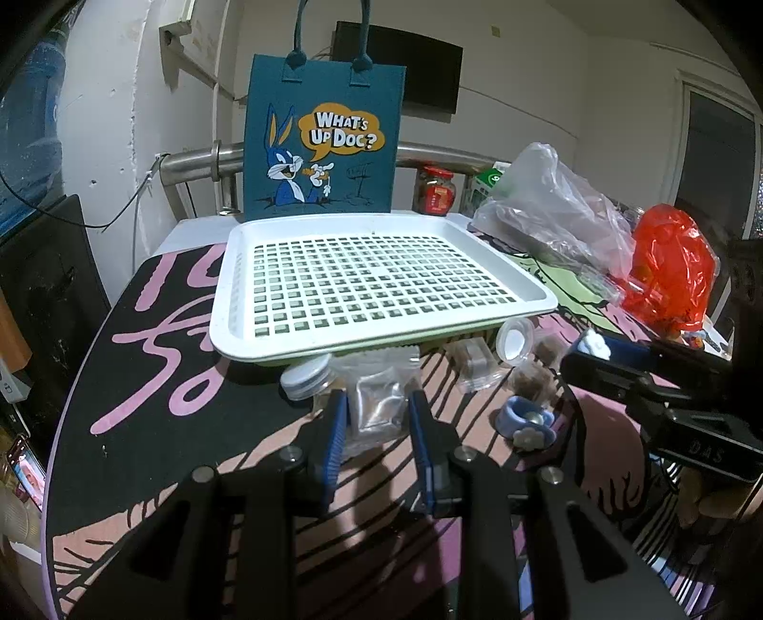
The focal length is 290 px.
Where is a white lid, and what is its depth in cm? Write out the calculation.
Pixel: (303, 379)
Edges: (303, 361), (315, 394)
Span in the image = √((315 - 303)² + (394 - 361)²) = 35 px
Physical span ≈ 2.1 cm
Distance = focal length · physical span / span in the image = 290 · 2.1 / 35 = 17.4 cm
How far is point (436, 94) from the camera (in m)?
1.272
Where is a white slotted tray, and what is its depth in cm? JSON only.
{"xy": [303, 285], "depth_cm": 27.1}
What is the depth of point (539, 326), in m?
0.281
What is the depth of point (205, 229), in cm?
41.2
